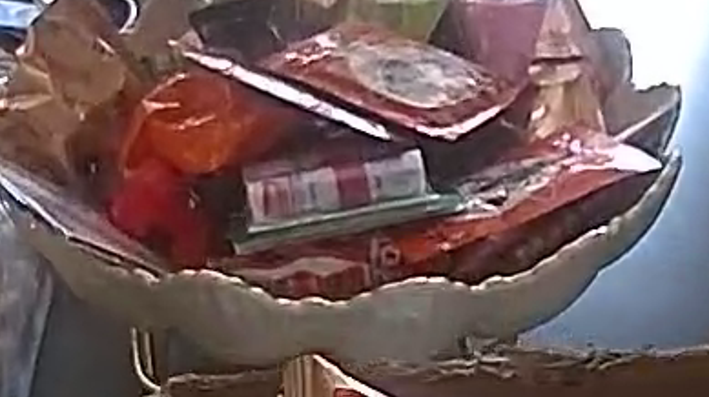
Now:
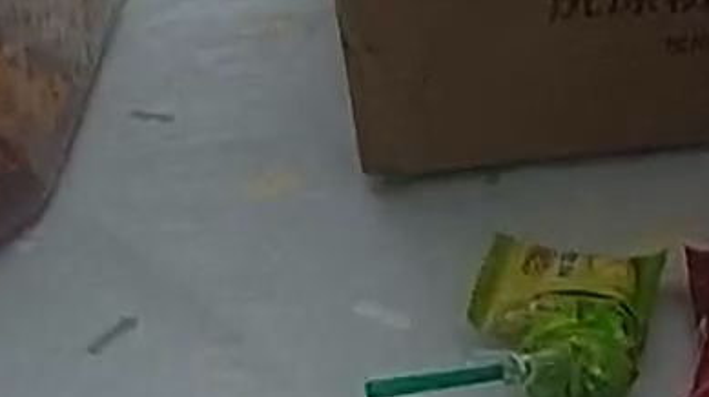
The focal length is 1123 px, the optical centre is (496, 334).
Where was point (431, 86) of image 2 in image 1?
out of view
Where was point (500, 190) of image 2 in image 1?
out of view
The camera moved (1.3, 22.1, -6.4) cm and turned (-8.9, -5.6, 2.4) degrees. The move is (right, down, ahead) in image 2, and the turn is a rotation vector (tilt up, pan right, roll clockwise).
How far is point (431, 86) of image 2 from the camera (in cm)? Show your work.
Same point in image 1: out of view, so can't triangulate
Depth ≈ 28.5 cm
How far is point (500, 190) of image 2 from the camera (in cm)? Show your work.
Same point in image 1: out of view, so can't triangulate
Depth ≈ 30.4 cm
